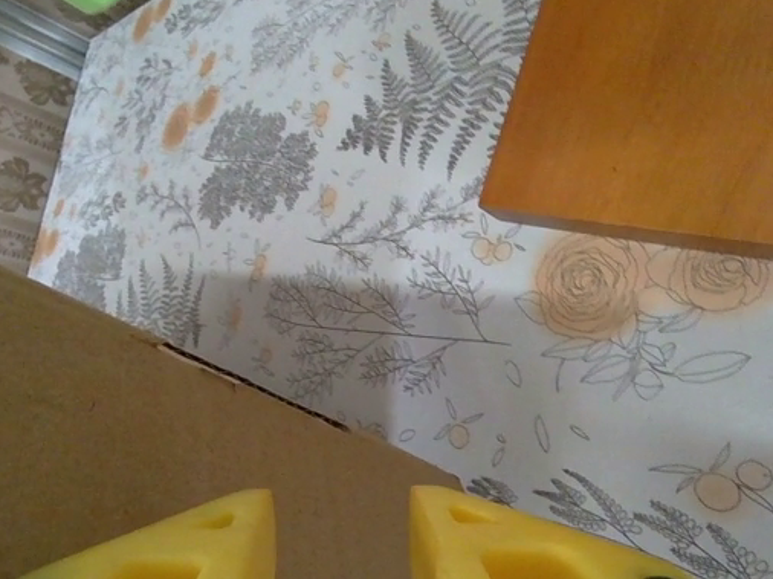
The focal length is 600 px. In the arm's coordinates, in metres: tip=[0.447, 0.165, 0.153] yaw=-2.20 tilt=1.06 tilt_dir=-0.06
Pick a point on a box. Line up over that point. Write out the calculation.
Box: at (22, 430)
Where the gripper would land: (645, 517)
Gap right in the picture: about -0.039 m
Gap up in the picture: about 0.014 m
Picture right, in the arm's axes = (cos(yaw), sin(yaw)) = (cos(-2.20), sin(-2.20)) = (-0.589, -0.808)
Picture up, in the arm's axes = (-sin(yaw), cos(yaw)) = (0.808, -0.589)
Move = gap right * picture right + gap up * picture up = -0.039 * (-0.589, -0.808) + 0.014 * (0.808, -0.589) = (0.034, 0.023) m
Target = tip + move = (0.447, 0.165) + (0.034, 0.023) = (0.481, 0.188) m
Distance to move = sqrt(0.034^2 + 0.023^2) = 0.041 m
Lined up to begin with (within 0.02 m)? 0.041 >= 0.02, so no
